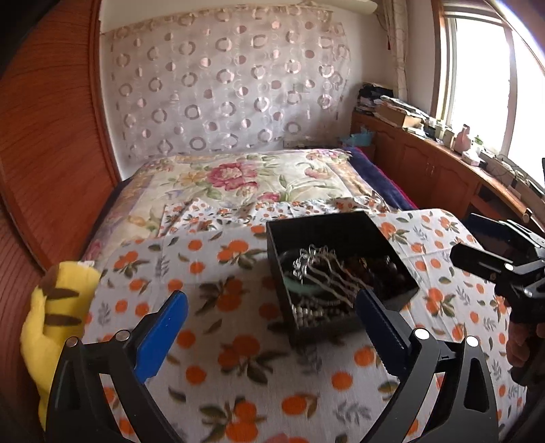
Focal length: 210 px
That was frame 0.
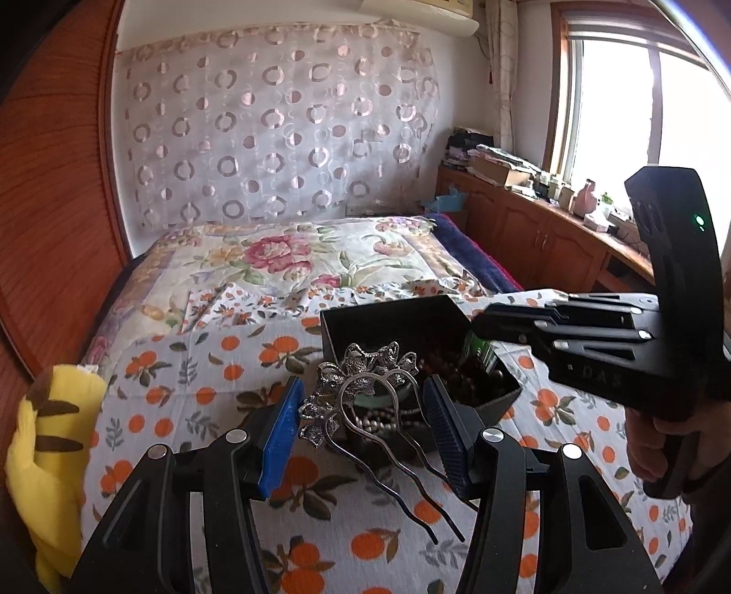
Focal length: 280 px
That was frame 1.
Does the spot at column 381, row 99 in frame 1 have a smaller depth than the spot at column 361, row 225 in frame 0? No.
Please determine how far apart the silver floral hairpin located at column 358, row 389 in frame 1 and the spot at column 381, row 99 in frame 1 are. About 212.7cm.
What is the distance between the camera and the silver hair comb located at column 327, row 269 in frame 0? About 23.9cm.
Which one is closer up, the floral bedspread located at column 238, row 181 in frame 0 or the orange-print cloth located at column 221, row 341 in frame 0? The orange-print cloth.
